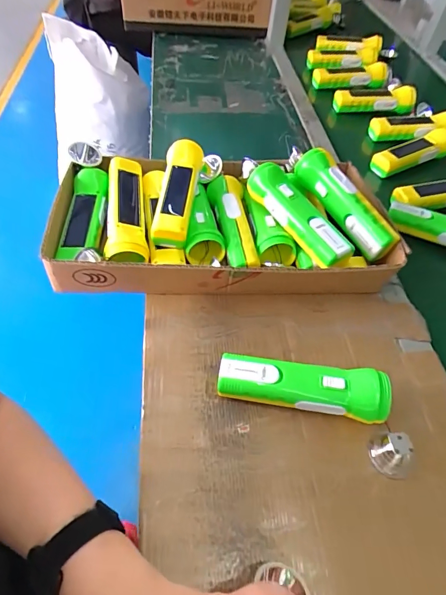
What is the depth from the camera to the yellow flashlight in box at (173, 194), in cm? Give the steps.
Edges: (188, 139), (165, 247)
Physical size parallel to the image plane ~ 14.4 cm
Size in the image = sqrt((188 - 165)**2 + (247 - 139)**2) = 110 px
Focal length ~ 380 px
Distance = focal length * physical size / size in the image = 380 * 14.4 / 110 = 49.7 cm
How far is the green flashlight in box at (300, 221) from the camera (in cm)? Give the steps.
Edges: (253, 168), (341, 263)
Physical size parallel to the image plane ~ 16.4 cm
Size in the image = sqrt((341 - 253)**2 + (263 - 168)**2) = 129 px
Distance = focal length * physical size / size in the image = 380 * 16.4 / 129 = 48.3 cm
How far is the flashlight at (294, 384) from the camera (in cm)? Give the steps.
Edges: (218, 370), (392, 400)
Physical size parallel to the image plane ~ 17.7 cm
Size in the image = sqrt((392 - 218)**2 + (400 - 370)**2) = 177 px
Distance = focal length * physical size / size in the image = 380 * 17.7 / 177 = 38.0 cm
